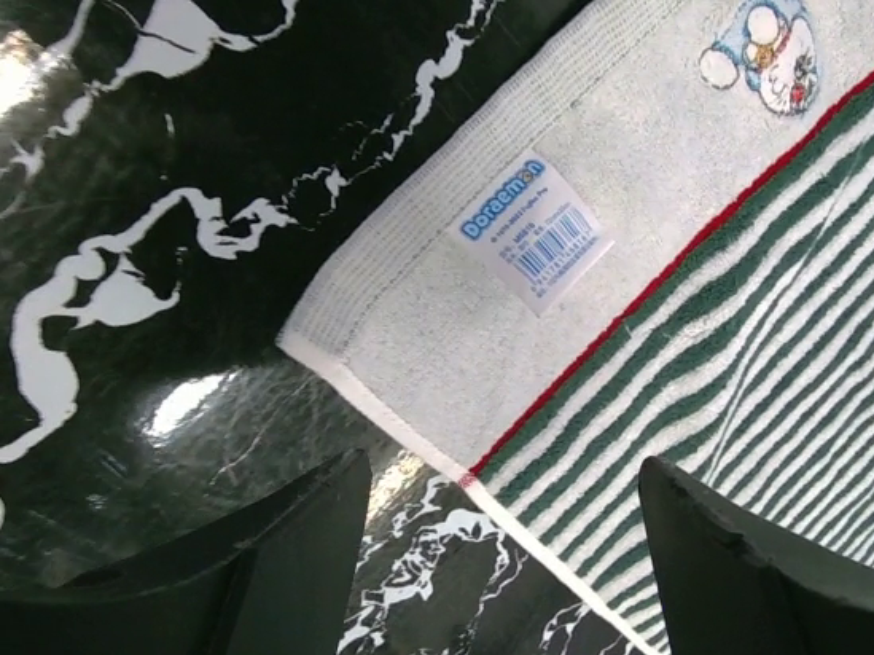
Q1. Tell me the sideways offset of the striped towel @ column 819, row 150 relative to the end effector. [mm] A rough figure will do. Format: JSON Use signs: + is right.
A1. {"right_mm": 118}

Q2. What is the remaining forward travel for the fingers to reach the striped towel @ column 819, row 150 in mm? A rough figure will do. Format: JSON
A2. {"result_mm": 140}

